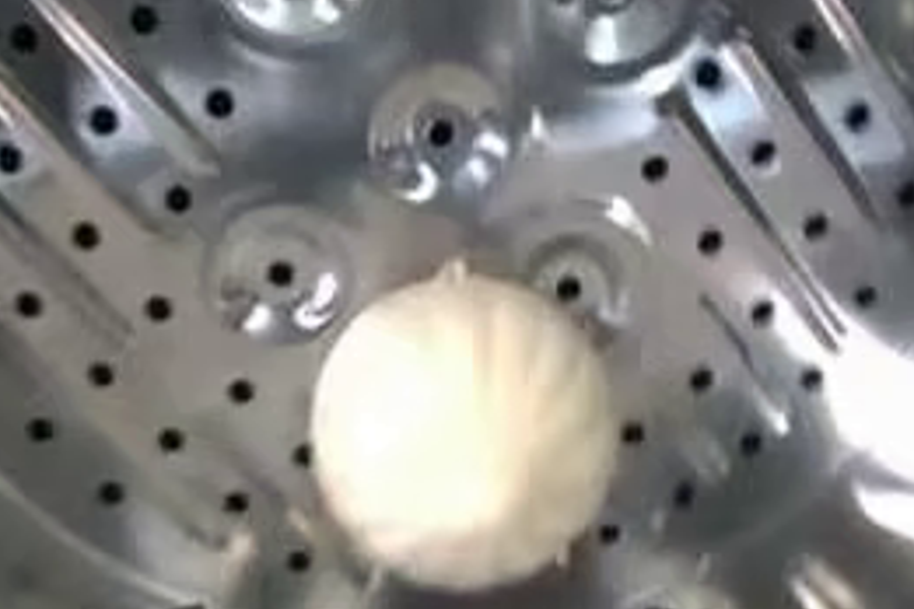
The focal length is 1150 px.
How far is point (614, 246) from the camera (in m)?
0.291
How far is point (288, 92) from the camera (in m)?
0.270
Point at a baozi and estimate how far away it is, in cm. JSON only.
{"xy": [460, 435], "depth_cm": 26.0}
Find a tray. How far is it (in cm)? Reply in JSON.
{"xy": [432, 68], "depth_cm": 27.1}
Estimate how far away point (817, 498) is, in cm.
31.1
